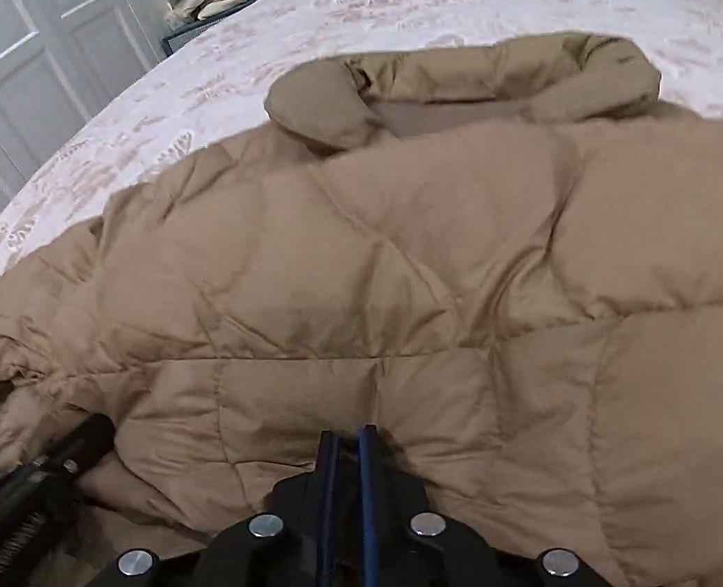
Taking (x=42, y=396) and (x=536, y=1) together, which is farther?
(x=536, y=1)

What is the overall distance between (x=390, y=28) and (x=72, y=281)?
18.30 inches

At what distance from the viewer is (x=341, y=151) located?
0.190m

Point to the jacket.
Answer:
(490, 298)

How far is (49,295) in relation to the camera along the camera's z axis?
222 mm

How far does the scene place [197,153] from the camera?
271 millimetres

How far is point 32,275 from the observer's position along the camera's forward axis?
24.6 cm

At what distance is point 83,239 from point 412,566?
11.55 inches

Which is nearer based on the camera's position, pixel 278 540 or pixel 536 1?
pixel 278 540

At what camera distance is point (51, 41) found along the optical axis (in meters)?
0.950

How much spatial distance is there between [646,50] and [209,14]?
5.167 ft

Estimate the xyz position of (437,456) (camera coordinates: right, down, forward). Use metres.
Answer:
(0.021, 0.044, 0.108)

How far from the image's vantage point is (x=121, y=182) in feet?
1.196

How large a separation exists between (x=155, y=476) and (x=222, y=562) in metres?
0.083

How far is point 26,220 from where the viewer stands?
1.322ft

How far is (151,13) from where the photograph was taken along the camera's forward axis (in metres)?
1.360

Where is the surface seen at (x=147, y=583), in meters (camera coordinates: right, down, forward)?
(-0.036, 0.048, 0.053)

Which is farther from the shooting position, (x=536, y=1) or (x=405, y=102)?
(x=536, y=1)
